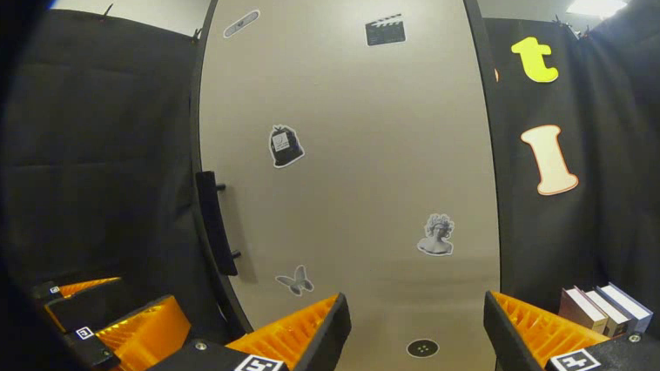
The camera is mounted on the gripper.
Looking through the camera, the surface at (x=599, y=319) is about 9.4 inches away.
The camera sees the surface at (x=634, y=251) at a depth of 18.2 inches.
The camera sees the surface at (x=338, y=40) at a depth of 12.1 inches.
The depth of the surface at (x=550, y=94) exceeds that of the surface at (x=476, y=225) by 21.4 inches.
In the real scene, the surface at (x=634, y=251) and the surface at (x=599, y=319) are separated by 23.4 inches, point to point.
